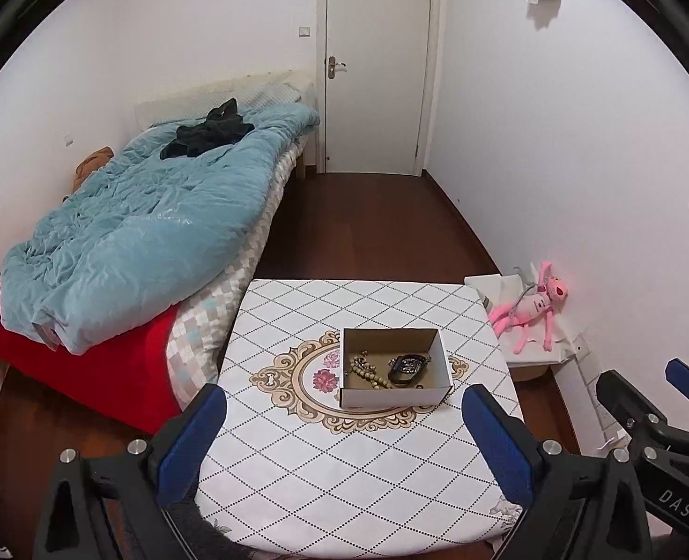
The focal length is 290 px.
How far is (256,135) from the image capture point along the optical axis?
4.073 feet

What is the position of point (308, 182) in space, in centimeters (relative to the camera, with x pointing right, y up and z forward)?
(-29.0, 79.8, 223.1)

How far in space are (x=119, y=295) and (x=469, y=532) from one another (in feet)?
2.36

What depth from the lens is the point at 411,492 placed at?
1.095ft

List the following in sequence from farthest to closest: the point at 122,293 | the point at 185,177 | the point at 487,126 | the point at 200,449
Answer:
the point at 487,126
the point at 185,177
the point at 122,293
the point at 200,449

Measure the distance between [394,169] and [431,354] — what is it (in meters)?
2.19

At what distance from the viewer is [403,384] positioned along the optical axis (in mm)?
476

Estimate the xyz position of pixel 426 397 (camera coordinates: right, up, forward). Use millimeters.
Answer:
(134, -189, 424)

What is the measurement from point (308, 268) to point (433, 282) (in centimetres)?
62.1

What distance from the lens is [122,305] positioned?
0.42 meters

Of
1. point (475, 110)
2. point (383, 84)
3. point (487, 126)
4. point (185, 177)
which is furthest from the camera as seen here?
point (383, 84)

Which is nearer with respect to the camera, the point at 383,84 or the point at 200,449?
the point at 200,449

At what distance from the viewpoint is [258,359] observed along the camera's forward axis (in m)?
0.51

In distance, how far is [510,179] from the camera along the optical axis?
1155 mm

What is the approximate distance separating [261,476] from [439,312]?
486mm

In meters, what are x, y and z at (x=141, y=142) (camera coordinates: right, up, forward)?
(-1.353, 0.956, 1.413)

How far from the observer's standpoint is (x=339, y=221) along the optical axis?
1763mm

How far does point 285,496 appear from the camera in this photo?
1.068 feet

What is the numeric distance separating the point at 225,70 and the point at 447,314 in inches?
89.40

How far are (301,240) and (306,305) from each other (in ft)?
3.35

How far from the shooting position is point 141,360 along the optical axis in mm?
444

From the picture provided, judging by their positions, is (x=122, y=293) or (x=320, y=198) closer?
(x=122, y=293)

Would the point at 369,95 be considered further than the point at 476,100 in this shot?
Yes
